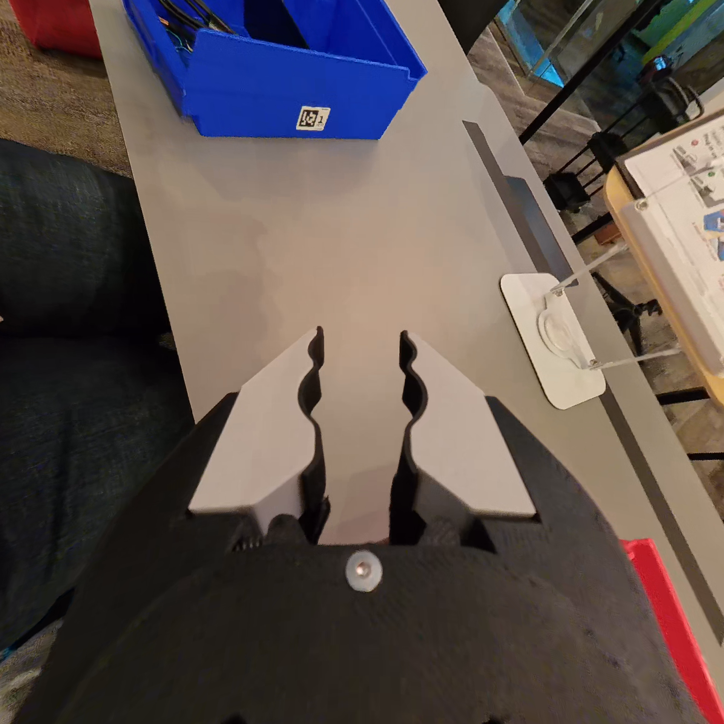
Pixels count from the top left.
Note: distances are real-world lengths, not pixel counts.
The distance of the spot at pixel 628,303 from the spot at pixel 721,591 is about 181.7 cm.
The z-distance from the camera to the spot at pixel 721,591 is 47.7 cm.
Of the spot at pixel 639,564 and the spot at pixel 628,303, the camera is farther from the spot at pixel 628,303.
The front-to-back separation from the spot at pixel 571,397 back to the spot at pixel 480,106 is 19.8 cm.
